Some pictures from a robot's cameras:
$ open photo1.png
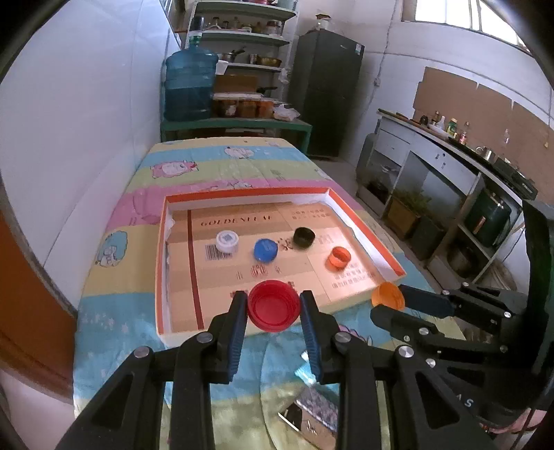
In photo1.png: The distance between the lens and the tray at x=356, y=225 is 33.6 cm.
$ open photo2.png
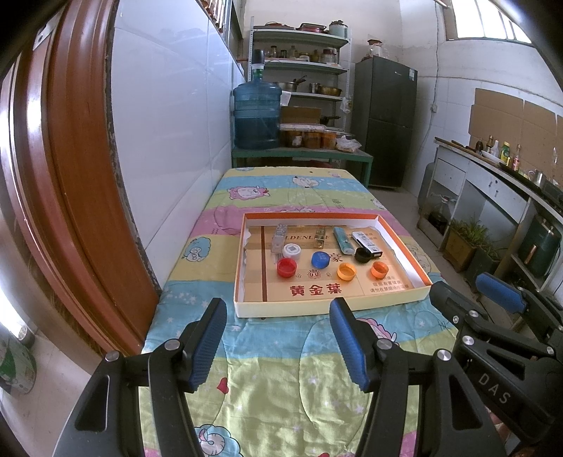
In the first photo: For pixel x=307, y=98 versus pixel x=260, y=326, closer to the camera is pixel x=260, y=326.
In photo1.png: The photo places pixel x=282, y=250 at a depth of 28.5 cm.
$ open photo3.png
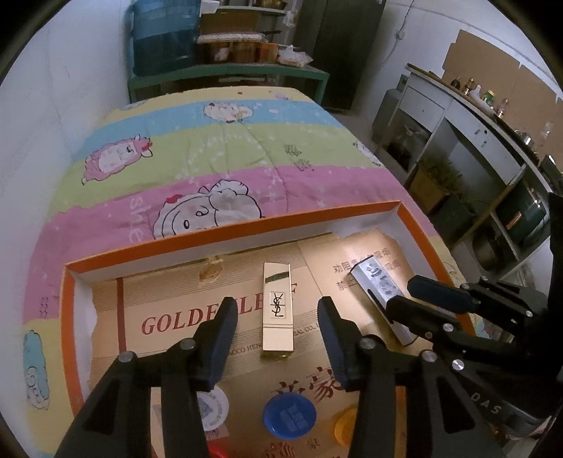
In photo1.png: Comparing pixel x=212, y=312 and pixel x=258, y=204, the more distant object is pixel x=258, y=204.
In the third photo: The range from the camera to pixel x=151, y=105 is 33.0 cm.
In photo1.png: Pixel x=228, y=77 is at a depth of 86.4 cm.
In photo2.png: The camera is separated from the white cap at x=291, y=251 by 35.6 cm.
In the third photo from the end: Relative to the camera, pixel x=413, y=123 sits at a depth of 94.8 cm.
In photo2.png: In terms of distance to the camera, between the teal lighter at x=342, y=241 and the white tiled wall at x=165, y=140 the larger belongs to the teal lighter.
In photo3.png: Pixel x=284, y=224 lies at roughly 15.7 cm from the camera.
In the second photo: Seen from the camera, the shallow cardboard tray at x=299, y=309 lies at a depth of 26.1 cm.
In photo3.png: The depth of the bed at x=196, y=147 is 24.1 cm.
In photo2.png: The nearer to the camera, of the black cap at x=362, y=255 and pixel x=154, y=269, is pixel x=154, y=269.
